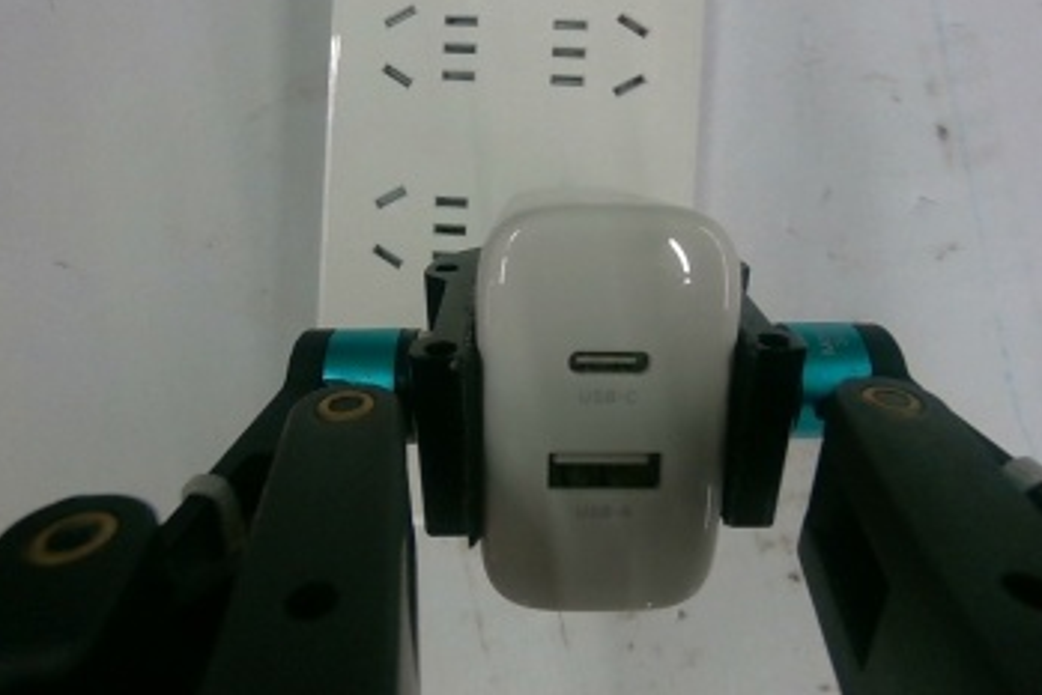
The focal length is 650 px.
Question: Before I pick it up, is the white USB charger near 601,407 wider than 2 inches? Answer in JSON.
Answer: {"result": false}

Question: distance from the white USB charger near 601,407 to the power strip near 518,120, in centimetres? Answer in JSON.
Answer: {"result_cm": 8.7}

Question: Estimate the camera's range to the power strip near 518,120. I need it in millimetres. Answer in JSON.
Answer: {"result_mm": 150}

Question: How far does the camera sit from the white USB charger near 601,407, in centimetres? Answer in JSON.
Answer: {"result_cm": 8.9}

